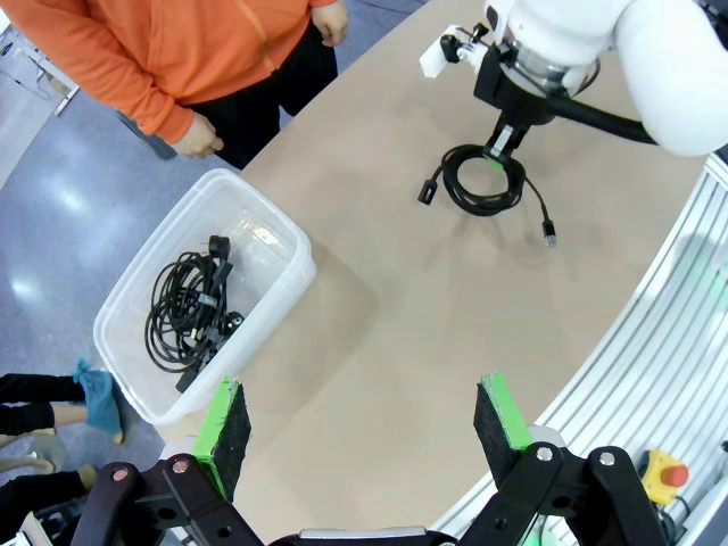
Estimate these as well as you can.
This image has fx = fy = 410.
point (297, 142) depth value (centimeters) = 66.2
point (328, 211) depth value (centimeters) = 61.9
point (416, 444) depth value (centimeters) = 51.4
point (579, 141) depth value (centimeters) = 56.0
point (309, 294) depth value (centimeters) = 59.5
point (317, 205) depth value (centimeters) = 62.5
depth reading for point (354, 515) (centimeters) = 50.7
